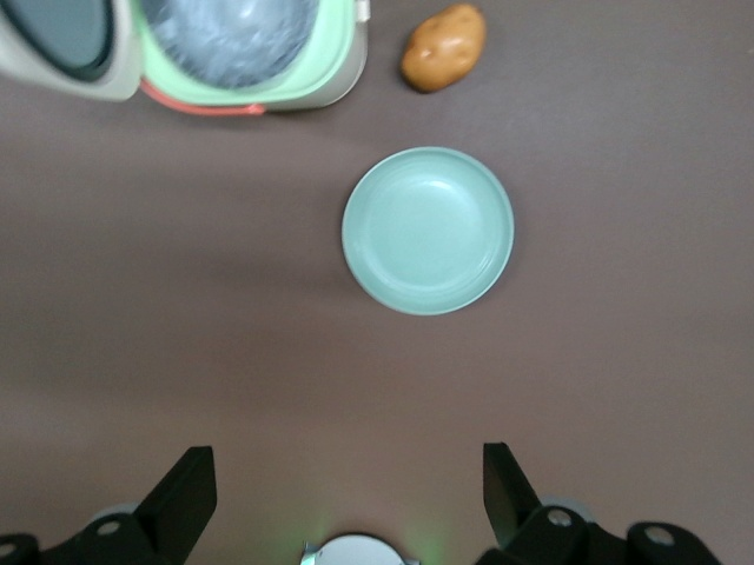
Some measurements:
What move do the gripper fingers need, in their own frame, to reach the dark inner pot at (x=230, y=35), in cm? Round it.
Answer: 11 centimeters left, 22 centimeters up and 23 centimeters forward to reach the dark inner pot at (x=230, y=35).
